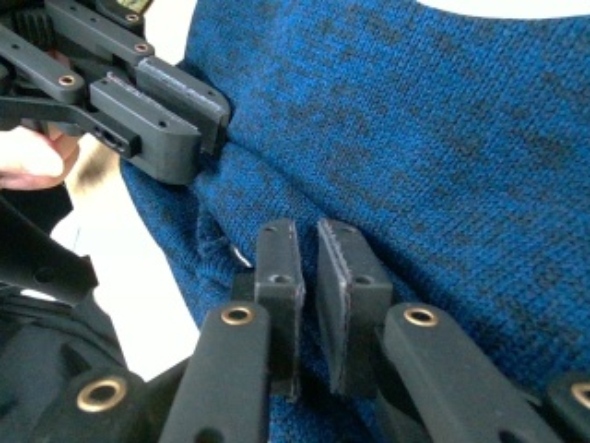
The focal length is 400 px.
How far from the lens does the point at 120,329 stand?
6.96 inches

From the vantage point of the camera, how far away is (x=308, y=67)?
0.466 feet

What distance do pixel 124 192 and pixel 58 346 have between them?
0.547 ft

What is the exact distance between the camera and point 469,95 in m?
0.115

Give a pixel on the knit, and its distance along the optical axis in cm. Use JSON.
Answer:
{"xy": [467, 155], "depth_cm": 11.4}

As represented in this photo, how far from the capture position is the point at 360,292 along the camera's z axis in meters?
0.074

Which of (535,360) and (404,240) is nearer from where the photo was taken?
(535,360)

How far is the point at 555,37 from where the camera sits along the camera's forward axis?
10.5 cm

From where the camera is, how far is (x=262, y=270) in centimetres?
7.9

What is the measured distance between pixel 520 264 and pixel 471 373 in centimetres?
5.3

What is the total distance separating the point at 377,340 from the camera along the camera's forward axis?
74 millimetres

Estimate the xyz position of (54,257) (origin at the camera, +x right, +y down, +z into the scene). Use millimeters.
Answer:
(-281, 42, 447)

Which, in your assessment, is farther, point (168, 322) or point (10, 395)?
point (10, 395)

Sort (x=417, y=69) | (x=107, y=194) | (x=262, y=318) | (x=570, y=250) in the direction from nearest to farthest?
(x=262, y=318) < (x=570, y=250) < (x=417, y=69) < (x=107, y=194)

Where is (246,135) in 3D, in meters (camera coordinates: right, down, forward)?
(-0.019, -0.033, 0.155)

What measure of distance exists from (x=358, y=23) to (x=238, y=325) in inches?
4.35

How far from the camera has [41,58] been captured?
5.36 inches

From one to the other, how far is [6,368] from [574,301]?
350 mm
